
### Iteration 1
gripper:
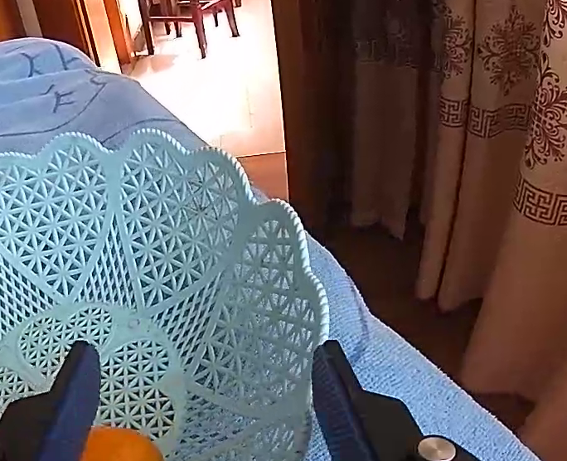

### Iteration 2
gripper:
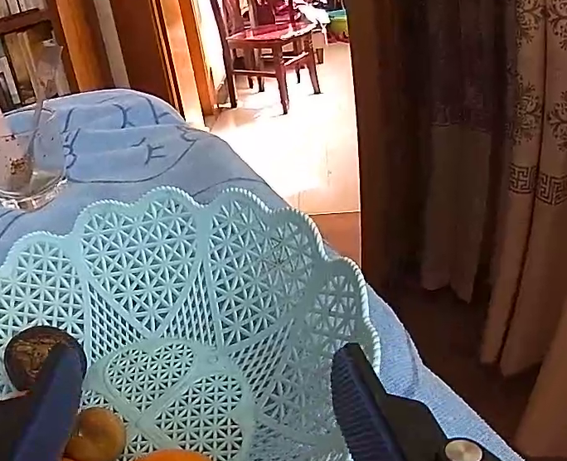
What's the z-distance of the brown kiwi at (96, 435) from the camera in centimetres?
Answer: about 18.7 cm
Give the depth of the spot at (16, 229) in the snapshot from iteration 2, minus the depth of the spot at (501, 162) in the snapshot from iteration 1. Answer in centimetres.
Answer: -43.9 cm
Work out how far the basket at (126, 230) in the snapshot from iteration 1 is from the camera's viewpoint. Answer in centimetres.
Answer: about 22.0 cm
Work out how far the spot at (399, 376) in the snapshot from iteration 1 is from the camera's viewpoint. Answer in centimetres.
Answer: about 17.3 cm
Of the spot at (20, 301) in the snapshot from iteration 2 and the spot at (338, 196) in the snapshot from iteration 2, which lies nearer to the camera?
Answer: the spot at (20, 301) in the snapshot from iteration 2
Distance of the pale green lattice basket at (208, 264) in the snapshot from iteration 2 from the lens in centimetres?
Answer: about 25.8 cm
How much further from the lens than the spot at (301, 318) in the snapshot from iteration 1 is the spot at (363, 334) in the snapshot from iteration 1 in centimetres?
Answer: about 3.4 cm
